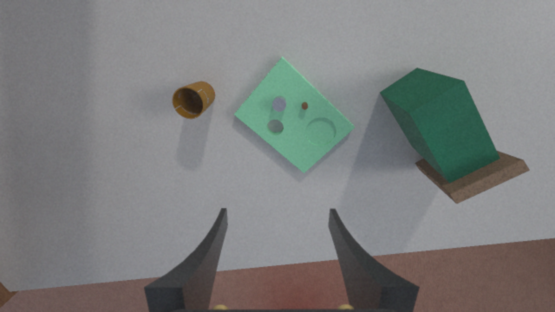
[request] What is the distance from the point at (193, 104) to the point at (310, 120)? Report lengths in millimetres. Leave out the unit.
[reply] 136
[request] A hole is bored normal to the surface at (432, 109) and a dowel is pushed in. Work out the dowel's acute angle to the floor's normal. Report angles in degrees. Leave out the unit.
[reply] 0
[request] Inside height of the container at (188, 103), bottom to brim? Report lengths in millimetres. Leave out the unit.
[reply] 43
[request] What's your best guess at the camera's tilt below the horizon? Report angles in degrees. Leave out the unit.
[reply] 64
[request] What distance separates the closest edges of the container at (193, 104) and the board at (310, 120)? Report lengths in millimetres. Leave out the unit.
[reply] 27
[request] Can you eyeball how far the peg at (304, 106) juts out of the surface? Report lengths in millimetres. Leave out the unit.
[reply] 7
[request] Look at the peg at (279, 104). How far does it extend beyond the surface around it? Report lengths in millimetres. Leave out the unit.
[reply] 10
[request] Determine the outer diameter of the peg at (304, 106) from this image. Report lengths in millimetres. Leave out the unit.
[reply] 7
